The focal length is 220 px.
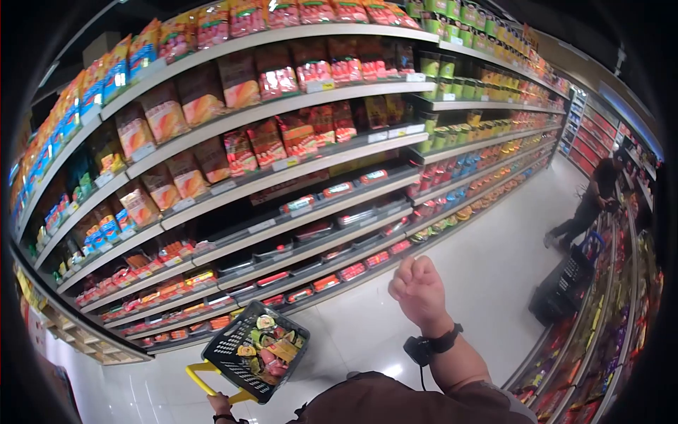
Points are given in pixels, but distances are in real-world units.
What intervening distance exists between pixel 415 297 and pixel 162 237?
931 millimetres

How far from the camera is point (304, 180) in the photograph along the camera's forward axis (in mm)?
980

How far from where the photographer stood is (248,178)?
0.72m

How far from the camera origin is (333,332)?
52.19 inches

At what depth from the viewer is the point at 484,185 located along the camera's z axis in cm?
163.6

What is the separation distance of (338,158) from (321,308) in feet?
3.54

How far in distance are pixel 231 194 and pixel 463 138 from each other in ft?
4.07

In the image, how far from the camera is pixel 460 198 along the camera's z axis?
1557mm

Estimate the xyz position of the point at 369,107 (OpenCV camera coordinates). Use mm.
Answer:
(134, -476, 859)

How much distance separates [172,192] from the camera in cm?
61.0

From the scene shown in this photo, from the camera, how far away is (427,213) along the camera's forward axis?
143.1cm

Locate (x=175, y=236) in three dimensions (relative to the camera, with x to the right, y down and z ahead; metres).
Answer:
(-0.678, 0.080, 0.716)

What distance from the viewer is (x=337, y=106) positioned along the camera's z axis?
0.77 m

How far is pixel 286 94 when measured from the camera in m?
0.57

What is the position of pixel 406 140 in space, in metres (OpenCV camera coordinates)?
(0.288, -0.326, 0.855)

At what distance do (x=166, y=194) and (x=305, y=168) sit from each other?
0.53m

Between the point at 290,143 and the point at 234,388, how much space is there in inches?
38.48
